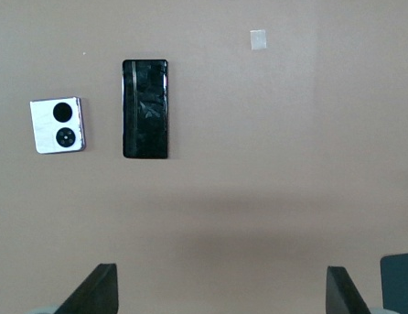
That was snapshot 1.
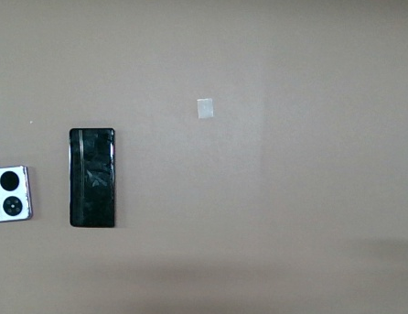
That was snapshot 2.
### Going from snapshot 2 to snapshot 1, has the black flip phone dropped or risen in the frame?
risen

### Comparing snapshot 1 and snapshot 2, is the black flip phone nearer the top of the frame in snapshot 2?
no

